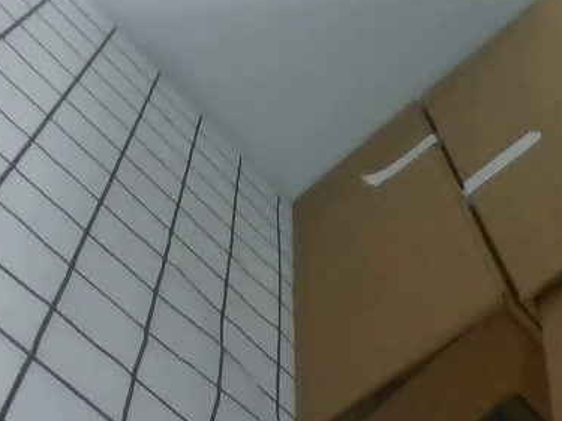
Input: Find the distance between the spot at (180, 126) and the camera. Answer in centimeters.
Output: approx. 67.0 centimeters
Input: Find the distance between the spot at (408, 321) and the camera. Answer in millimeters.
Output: approx. 484 millimeters
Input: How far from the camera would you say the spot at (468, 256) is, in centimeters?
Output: approx. 49.0 centimeters
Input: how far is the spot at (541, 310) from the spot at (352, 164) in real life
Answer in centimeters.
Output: approx. 31.3 centimeters
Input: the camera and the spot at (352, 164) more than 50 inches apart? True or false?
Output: false
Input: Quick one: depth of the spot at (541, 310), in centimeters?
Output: approx. 42.4 centimeters
